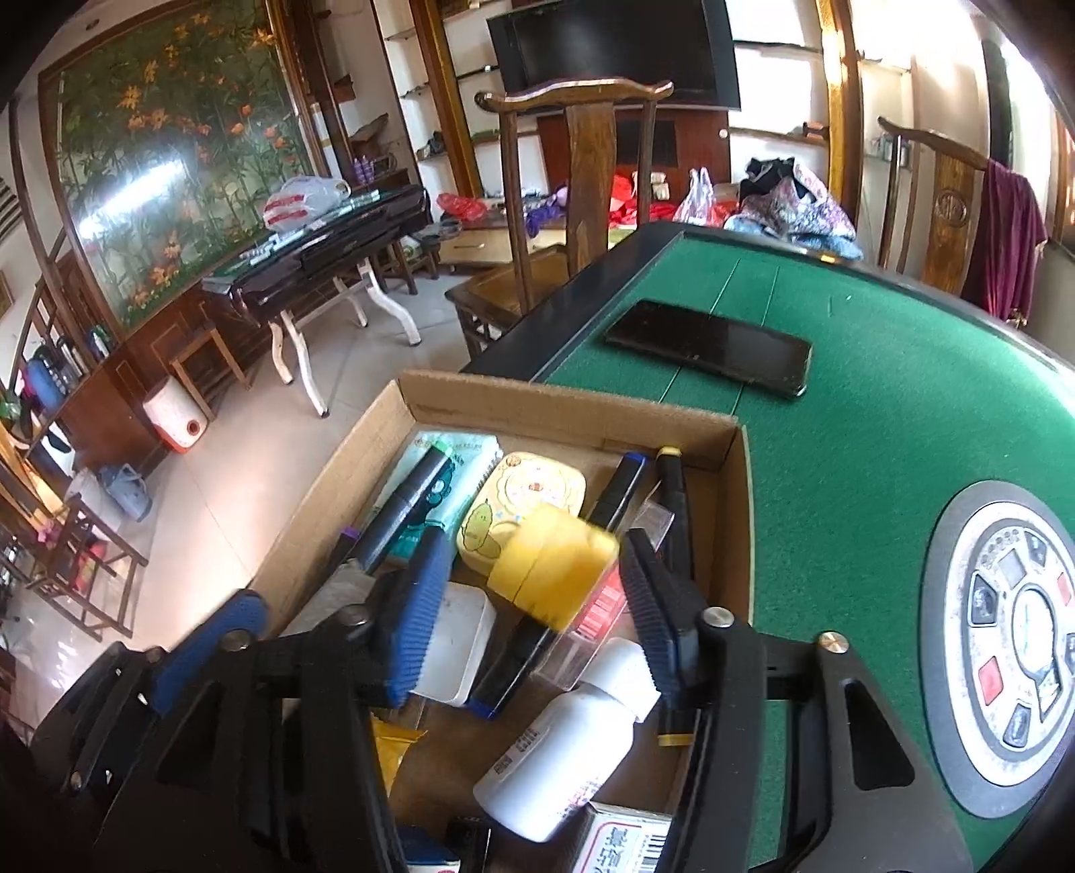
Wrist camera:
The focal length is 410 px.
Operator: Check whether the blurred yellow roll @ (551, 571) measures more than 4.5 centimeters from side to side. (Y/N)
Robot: N
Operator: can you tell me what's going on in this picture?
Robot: a black two-fingered gripper is over a cardboard box of small items like markers and a white bottle, beside a green-topped table in a room with wooden chairs.
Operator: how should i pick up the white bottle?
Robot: grip it gently around the body rather than by the cap, so it doesn't get crushed or come open.
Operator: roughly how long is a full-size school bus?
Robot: a full-size school bus is usually around 11 to 12 metres long.
